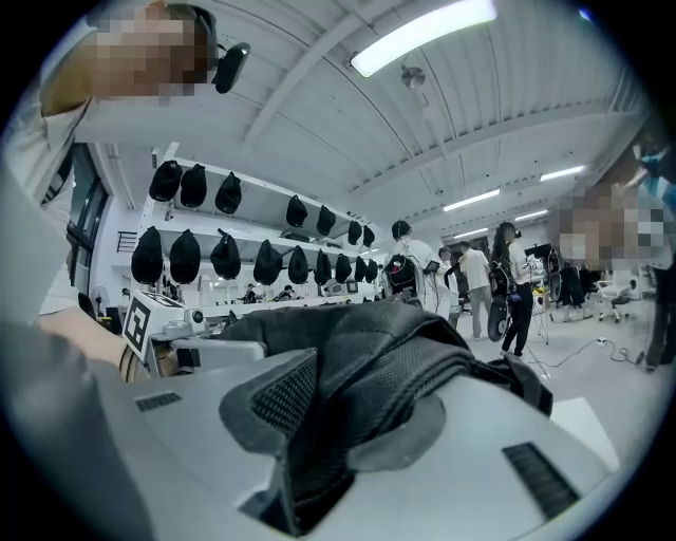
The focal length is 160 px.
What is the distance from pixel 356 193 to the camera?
2.693 m

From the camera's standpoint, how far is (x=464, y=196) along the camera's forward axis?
2.891 m

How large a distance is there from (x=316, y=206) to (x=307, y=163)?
1196 millimetres

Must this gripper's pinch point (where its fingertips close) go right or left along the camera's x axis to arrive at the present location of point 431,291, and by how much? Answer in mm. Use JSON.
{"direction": "right", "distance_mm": 783}

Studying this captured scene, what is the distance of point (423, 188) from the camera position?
2.722m

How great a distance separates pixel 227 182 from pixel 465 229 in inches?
223.92

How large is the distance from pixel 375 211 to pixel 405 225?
228.5 cm

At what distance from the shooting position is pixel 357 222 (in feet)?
5.389

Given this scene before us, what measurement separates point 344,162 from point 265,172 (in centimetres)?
116.5

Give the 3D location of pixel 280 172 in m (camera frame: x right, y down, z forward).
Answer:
(-0.828, -1.471, 2.071)

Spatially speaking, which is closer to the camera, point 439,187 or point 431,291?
point 431,291

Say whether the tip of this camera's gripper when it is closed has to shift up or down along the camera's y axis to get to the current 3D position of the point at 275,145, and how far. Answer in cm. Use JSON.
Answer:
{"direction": "up", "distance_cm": 161.1}

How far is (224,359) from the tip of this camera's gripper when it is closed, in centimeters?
10.5

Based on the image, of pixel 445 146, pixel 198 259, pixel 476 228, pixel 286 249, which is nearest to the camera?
pixel 198 259

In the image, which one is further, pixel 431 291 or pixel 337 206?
pixel 337 206

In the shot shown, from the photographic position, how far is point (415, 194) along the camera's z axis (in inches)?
115.85

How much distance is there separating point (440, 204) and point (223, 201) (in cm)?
428.3

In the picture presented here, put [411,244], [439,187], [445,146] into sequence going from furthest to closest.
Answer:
[439,187], [445,146], [411,244]

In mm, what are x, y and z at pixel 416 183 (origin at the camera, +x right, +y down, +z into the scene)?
(1493, -1651, 2563)

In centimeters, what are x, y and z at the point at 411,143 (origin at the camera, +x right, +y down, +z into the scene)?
(101.8, -175.0, 170.0)

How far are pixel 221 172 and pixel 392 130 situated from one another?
6.391 feet

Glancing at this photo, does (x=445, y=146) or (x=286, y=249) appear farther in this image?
(x=445, y=146)

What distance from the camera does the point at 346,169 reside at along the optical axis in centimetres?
220.8

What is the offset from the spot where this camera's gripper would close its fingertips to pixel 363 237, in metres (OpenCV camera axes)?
(0.317, -0.446, 1.656)

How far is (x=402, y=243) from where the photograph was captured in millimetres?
1370

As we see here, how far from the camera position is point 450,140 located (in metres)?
1.540

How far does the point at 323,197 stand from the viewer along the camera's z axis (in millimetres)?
2829
